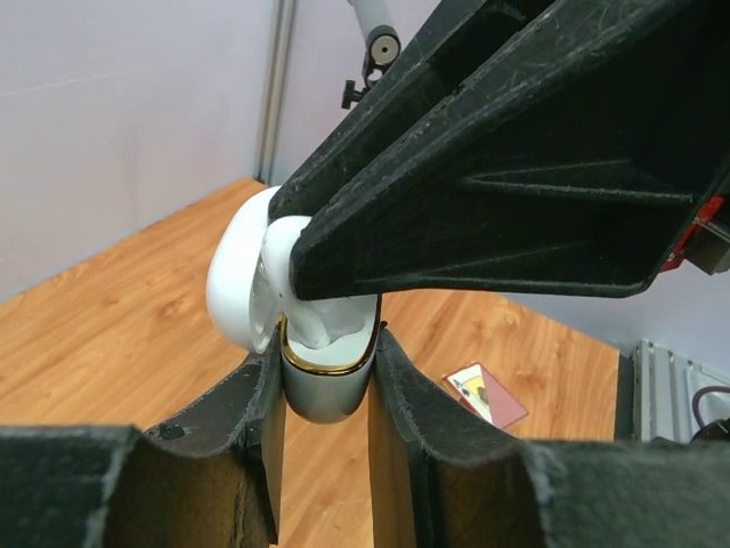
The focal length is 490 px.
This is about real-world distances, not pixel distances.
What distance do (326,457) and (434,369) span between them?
202 mm

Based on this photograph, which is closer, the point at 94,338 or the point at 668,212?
the point at 668,212

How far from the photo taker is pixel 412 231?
0.097 meters

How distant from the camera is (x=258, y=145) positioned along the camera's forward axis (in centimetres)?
92.4

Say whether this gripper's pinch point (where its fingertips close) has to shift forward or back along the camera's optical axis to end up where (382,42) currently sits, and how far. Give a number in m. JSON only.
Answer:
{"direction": "forward", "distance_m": 0.299}

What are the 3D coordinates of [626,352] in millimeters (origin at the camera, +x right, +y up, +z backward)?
(423, -127, -820)

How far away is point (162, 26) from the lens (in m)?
0.604

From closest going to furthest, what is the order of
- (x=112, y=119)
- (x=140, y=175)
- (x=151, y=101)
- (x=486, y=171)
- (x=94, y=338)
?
1. (x=486, y=171)
2. (x=94, y=338)
3. (x=112, y=119)
4. (x=151, y=101)
5. (x=140, y=175)

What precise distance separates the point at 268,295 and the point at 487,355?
0.623 m

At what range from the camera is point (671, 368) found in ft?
2.538

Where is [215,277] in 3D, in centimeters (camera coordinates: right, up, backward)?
(-3.2, -0.1, -10.3)

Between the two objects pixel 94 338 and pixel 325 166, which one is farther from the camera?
pixel 94 338

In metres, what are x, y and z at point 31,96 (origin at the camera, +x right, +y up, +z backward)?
(-0.347, 0.184, -0.488)

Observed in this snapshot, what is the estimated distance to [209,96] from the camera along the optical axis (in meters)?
0.738

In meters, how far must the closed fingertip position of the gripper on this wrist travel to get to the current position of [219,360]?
0.459

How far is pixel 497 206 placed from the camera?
100 mm

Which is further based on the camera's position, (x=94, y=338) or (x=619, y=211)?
(x=94, y=338)

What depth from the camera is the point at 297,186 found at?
0.104 m

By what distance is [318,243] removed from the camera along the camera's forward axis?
91 mm

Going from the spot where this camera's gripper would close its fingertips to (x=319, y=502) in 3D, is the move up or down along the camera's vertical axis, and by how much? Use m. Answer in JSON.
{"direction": "down", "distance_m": 0.200}

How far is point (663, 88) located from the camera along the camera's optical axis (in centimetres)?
9.4

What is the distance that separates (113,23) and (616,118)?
610 millimetres

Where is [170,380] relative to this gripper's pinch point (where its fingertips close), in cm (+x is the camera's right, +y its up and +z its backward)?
(-20.5, -9.9, -38.2)

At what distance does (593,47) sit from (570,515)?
7.2cm

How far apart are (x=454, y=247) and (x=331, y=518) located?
0.427 meters

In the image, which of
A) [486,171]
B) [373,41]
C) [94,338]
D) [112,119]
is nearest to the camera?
[486,171]
